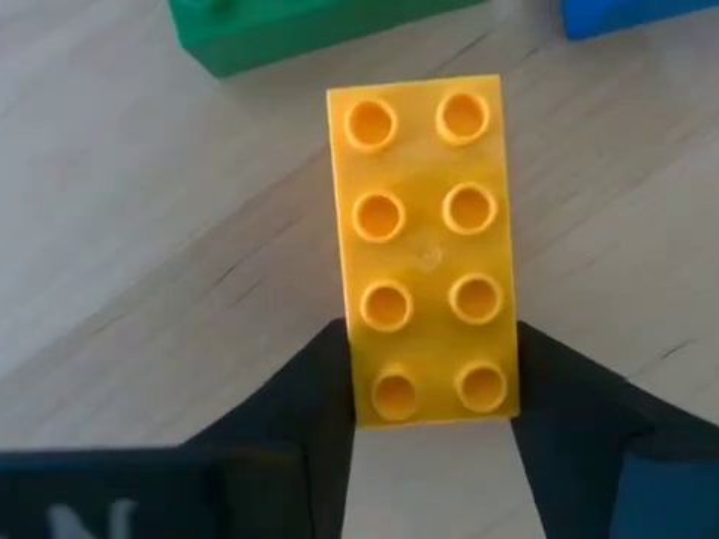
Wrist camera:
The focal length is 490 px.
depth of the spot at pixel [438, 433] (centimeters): 10.8
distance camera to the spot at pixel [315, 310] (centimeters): 10.8
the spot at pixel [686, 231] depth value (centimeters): 10.1
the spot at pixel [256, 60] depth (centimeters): 10.4
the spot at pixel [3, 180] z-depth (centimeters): 10.9
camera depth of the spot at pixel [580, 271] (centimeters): 10.3
